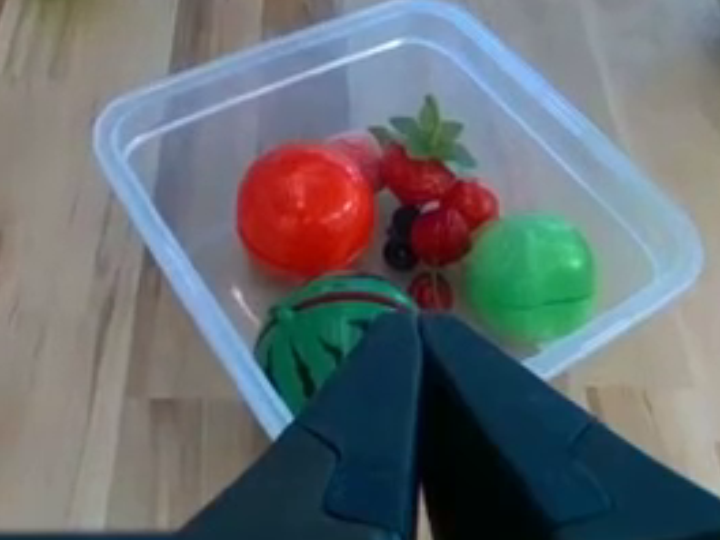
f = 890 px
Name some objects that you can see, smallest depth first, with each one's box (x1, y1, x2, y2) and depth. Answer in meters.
1. green toy fruit: [254, 275, 417, 415]; 0.294 m
2. green toy fruit: [464, 213, 597, 344]; 0.338 m
3. red toy tomato: [237, 145, 376, 278]; 0.350 m
4. red toy strawberry: [409, 207, 472, 267]; 0.364 m
5. red toy strawberry: [442, 180, 499, 232]; 0.369 m
6. red toy strawberry: [406, 273, 455, 311]; 0.370 m
7. red toy strawberry: [371, 95, 475, 205]; 0.376 m

